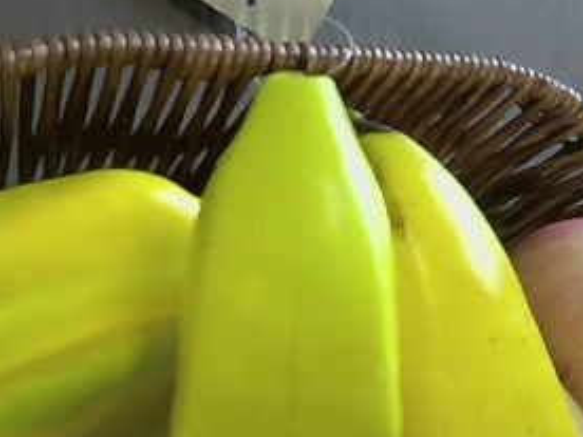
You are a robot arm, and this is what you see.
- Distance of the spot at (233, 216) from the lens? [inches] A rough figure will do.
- 6 inches or so.
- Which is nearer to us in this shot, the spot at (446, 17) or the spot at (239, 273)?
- Going with the spot at (239, 273).
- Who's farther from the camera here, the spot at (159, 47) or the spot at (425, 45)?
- The spot at (425, 45) is farther.
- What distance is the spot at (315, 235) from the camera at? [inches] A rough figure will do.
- It's 6 inches away.
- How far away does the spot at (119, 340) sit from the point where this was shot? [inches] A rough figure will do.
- Depth: 6 inches.
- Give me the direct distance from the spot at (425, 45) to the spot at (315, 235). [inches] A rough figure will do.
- Best guess: 7 inches.
